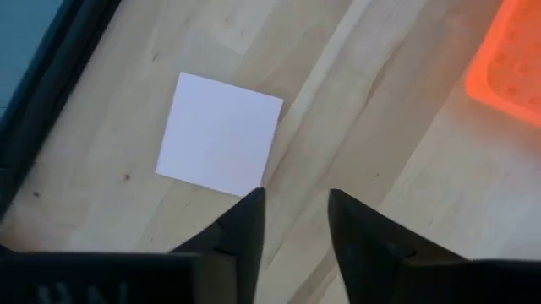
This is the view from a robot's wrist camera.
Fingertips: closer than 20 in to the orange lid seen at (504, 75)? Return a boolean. true
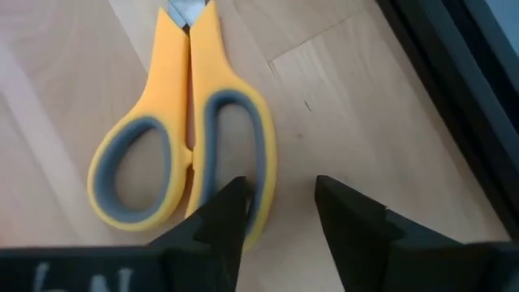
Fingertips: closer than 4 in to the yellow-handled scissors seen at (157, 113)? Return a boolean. true
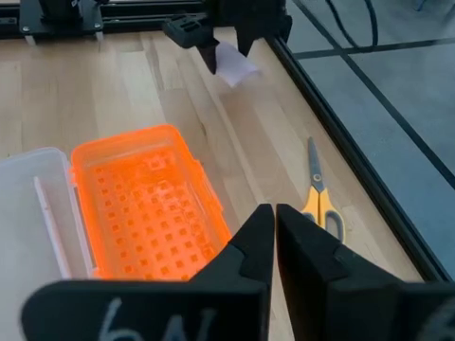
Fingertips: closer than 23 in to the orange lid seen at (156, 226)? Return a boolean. true
